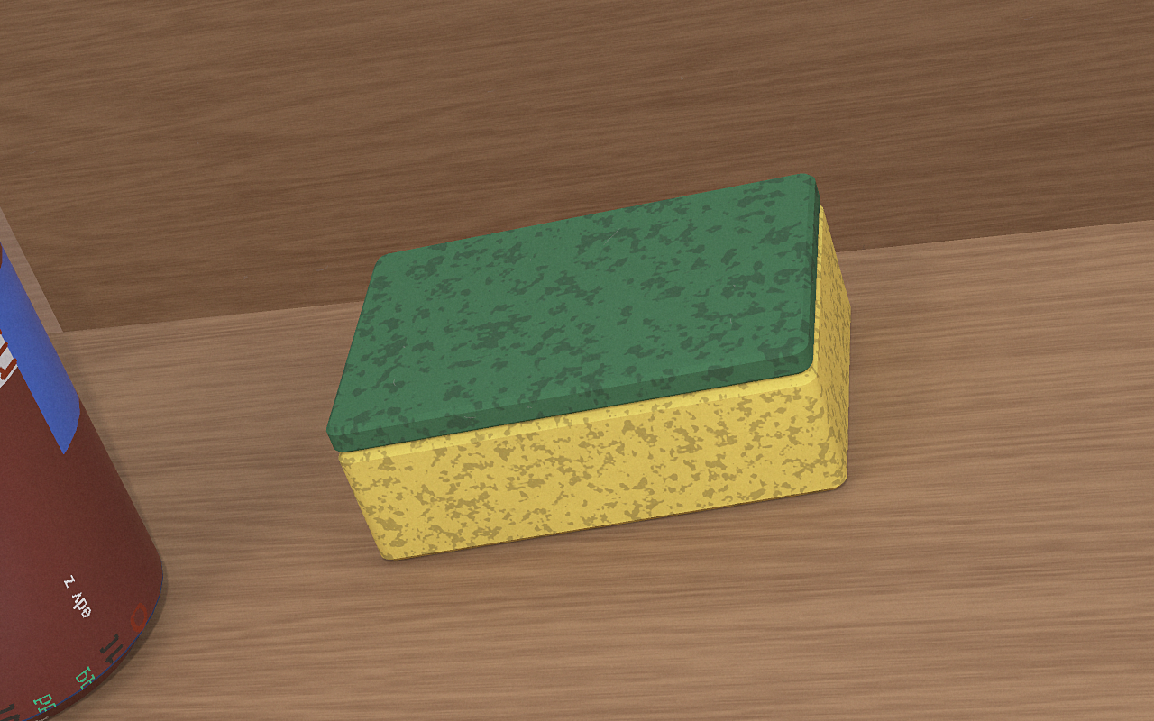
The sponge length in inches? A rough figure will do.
4in
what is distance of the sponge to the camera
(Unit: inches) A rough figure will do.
18in
